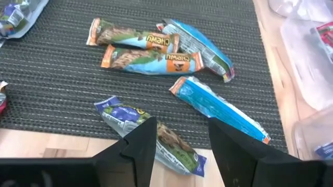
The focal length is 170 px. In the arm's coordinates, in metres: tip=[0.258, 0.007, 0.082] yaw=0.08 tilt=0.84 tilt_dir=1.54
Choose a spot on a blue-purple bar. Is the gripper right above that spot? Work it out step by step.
Blue-purple bar: pixel (174, 146)
Where the gripper would land: (169, 144)
Gap right in the picture ≈ 0.005 m
Gap up in the picture ≈ -0.001 m
Picture right, in the arm's axes = (cos(yaw), sin(yaw)) = (cos(0.08), sin(0.08)) = (0.997, 0.080)
Picture up, in the arm's axes = (-sin(yaw), cos(yaw)) = (-0.080, 0.997)
Move = gap right × picture right + gap up × picture up = 0.005 × (0.997, 0.080) + (-0.001) × (-0.080, 0.997) = (0.005, -0.001) m
Goal = tip + move = (0.258, 0.007) + (0.005, -0.001) = (0.263, 0.006) m
Length of the move = √(0.005² + (-0.001)²) = 0.005 m
Lined up (within 0.02 m)? 0.005 < 0.02, so yes
